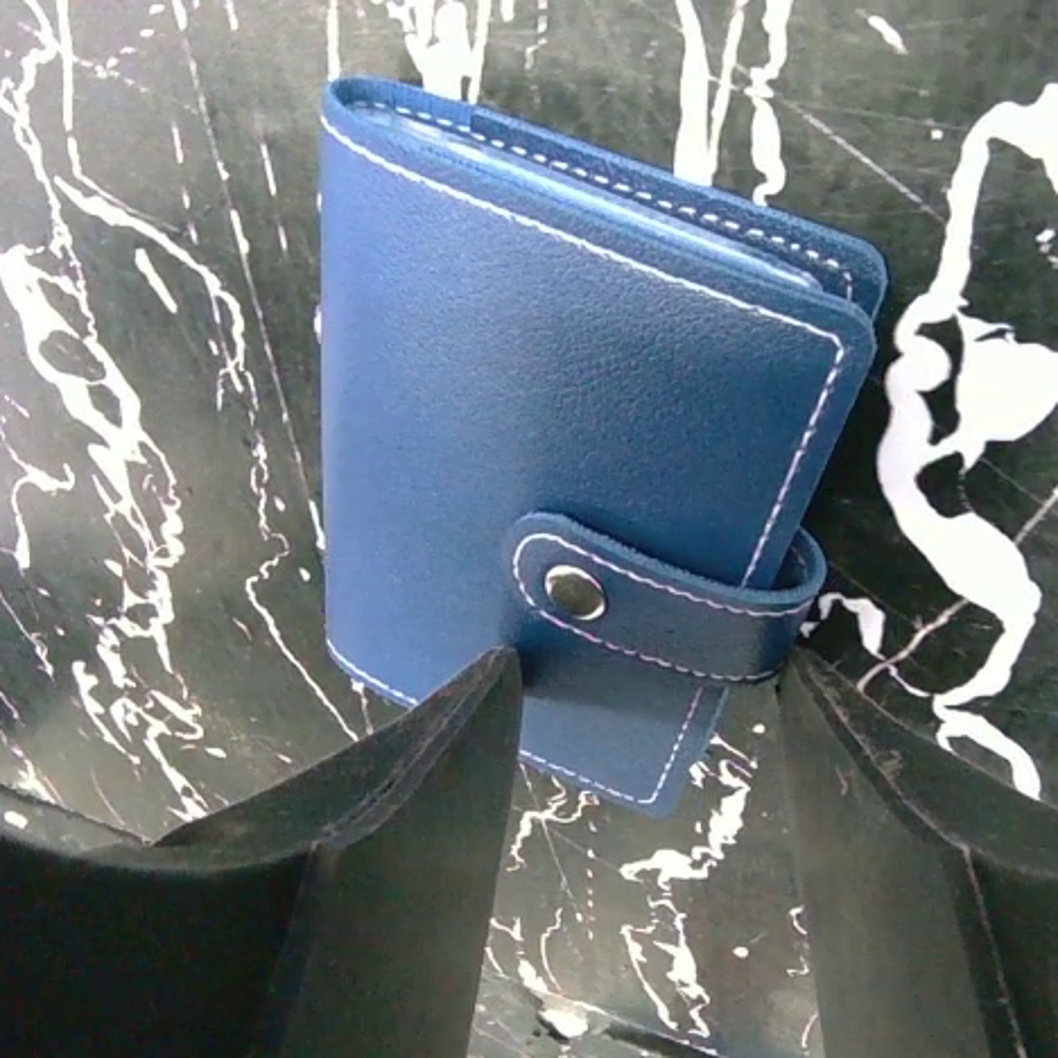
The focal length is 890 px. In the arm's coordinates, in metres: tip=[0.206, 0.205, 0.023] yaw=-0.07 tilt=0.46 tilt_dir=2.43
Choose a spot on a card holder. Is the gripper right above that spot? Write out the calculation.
Card holder: at (597, 362)
Spot straight below the gripper: (647, 669)
Offset right in the picture ≈ -0.002 m
Offset up in the picture ≈ 0.057 m
Picture right, in the arm's axes = (cos(yaw), sin(yaw)) = (cos(-0.07), sin(-0.07)) = (0.998, -0.070)
Picture up, in the arm's axes = (-sin(yaw), cos(yaw)) = (0.070, 0.998)
Move = offset right * picture right + offset up * picture up = -0.002 * (0.998, -0.070) + 0.057 * (0.070, 0.998) = (0.002, 0.057) m
Goal = tip + move = (0.206, 0.205) + (0.002, 0.057) = (0.208, 0.262) m
Length of the move = sqrt(0.002^2 + 0.057^2) = 0.057 m
Lined up (within 0.02 m)? 0.057 >= 0.02, so no
